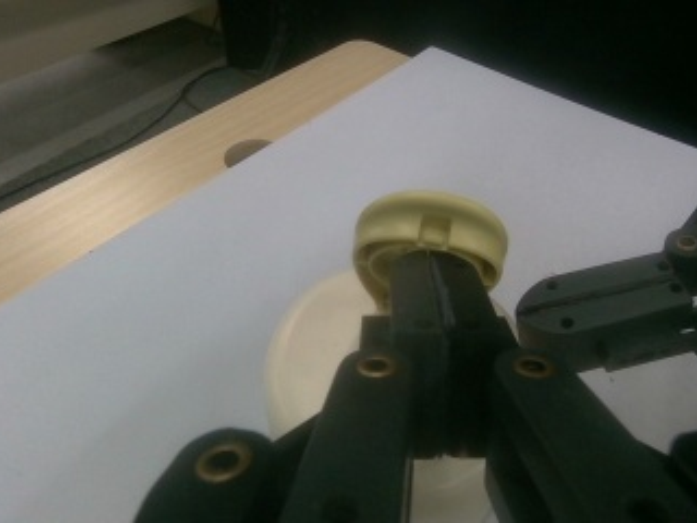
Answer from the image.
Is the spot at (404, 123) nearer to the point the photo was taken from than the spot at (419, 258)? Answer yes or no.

no

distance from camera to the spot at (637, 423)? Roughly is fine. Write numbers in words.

twenty-three centimetres

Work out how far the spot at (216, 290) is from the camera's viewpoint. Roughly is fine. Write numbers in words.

twenty-nine centimetres

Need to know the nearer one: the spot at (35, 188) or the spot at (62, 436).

the spot at (62, 436)

